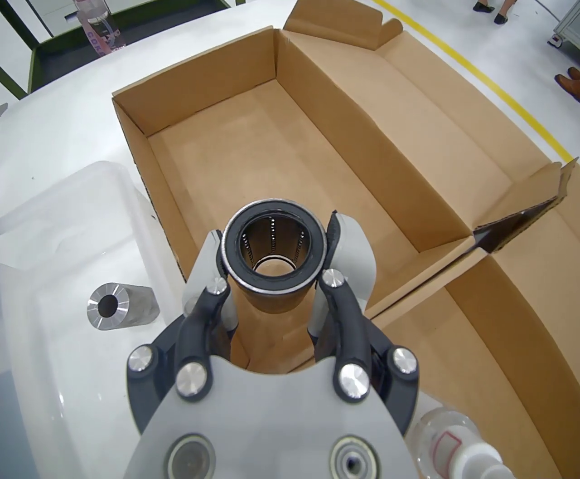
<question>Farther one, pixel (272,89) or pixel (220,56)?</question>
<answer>My answer is pixel (272,89).</answer>
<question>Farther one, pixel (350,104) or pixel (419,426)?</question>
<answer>My answer is pixel (350,104).</answer>
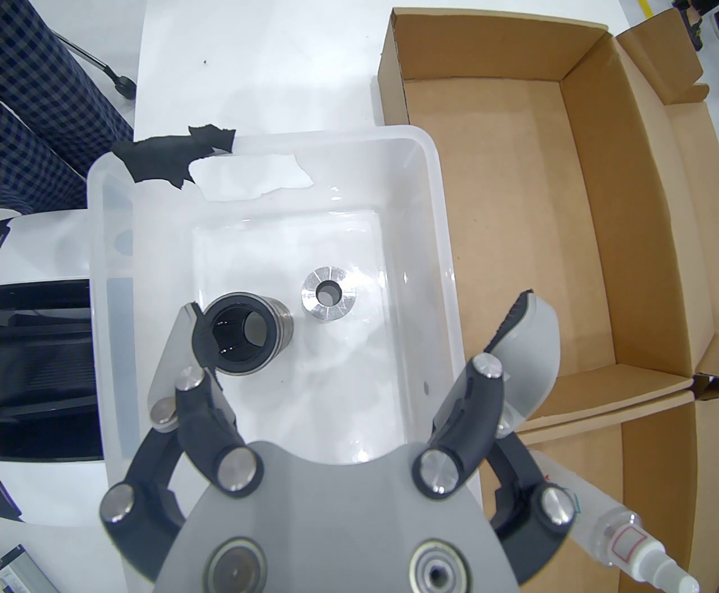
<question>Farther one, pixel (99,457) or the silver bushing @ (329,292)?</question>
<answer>My answer is pixel (99,457).</answer>
